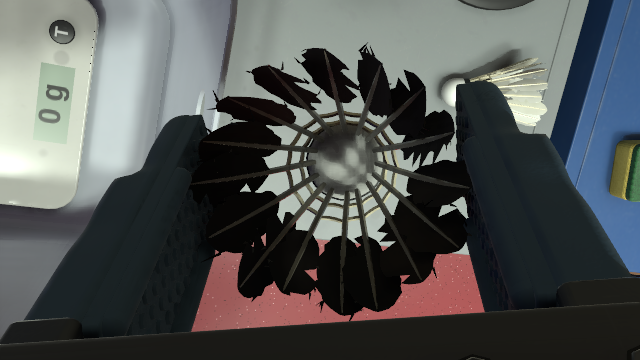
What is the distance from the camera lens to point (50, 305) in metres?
0.093

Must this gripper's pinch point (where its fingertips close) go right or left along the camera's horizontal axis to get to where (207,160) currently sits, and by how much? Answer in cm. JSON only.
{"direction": "left", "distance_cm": 3.2}

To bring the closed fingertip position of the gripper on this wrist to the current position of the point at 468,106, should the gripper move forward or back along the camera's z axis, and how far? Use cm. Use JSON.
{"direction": "back", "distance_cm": 2.3}

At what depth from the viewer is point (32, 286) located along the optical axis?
37.6 centimetres

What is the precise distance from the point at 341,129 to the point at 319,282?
0.066 m

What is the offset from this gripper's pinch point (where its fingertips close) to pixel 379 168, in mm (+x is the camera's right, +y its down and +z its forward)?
(17, 6, 40)

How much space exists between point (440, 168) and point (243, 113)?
0.176 ft

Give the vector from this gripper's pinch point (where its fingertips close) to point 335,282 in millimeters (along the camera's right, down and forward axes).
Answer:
(1, 37, -6)

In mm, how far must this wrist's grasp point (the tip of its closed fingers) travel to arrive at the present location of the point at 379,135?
388

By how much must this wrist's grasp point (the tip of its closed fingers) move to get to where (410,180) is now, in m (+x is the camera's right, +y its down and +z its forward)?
(0.023, 0.010, 0.005)

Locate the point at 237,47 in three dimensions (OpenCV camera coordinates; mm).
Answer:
(-71, -115, 477)

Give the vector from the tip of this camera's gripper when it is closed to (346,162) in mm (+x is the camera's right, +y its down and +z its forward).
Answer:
(6, 4, 41)

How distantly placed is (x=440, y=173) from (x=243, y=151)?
0.053m

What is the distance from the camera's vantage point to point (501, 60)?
55.6 cm

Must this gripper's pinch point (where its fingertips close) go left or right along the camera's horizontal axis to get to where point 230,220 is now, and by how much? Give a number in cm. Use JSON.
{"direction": "left", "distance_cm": 2.7}

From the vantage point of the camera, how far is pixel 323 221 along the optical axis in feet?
1.772

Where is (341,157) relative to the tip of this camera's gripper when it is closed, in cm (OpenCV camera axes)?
(0.4, 0.2, 4.1)

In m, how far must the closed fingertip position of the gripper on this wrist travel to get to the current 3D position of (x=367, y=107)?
0.016

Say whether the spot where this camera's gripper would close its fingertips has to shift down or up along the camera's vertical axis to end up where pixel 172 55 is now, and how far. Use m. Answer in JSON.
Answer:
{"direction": "up", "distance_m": 0.090}

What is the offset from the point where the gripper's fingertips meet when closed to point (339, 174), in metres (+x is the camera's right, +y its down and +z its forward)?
(0.003, 0.008, 0.042)
